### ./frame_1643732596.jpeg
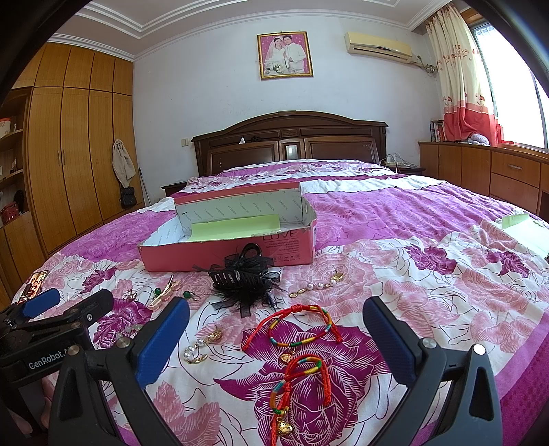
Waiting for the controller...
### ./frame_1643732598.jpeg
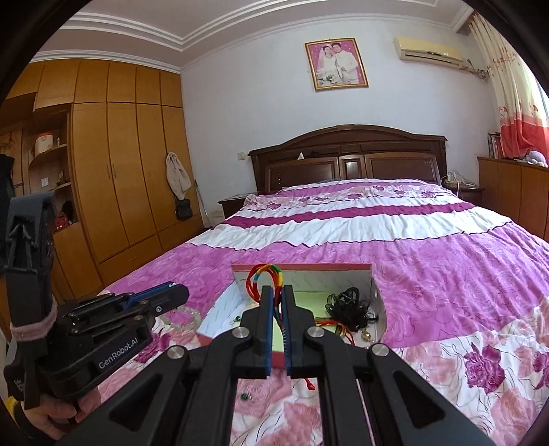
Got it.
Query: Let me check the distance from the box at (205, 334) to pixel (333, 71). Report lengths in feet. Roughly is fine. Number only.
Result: 8
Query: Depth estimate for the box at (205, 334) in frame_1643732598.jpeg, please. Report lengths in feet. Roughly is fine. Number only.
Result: 1
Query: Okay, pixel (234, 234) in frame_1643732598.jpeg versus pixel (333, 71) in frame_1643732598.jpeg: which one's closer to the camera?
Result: pixel (234, 234) in frame_1643732598.jpeg
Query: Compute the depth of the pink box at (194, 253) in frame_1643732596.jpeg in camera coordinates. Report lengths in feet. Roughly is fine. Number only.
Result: 1
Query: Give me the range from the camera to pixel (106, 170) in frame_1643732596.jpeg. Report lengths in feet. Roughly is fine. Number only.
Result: 5
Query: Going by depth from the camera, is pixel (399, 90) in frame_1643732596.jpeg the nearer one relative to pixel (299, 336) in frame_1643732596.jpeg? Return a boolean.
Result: false
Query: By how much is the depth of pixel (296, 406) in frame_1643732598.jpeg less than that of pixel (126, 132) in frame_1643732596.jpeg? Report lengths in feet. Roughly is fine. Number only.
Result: 5
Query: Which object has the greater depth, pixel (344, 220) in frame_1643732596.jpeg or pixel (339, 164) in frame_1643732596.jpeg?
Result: pixel (339, 164) in frame_1643732596.jpeg
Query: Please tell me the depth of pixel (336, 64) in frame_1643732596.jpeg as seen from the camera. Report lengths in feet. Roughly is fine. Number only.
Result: 5
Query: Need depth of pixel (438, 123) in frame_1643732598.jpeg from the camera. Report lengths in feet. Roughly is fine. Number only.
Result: 5
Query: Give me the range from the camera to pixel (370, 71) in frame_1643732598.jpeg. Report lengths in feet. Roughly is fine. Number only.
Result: 5
